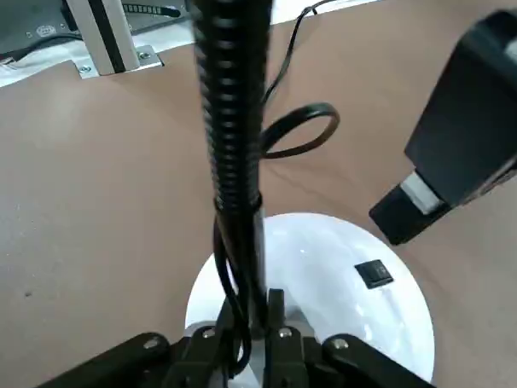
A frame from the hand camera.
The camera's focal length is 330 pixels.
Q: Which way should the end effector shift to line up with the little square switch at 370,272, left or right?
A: right
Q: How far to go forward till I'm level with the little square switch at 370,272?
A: 0.045 meters
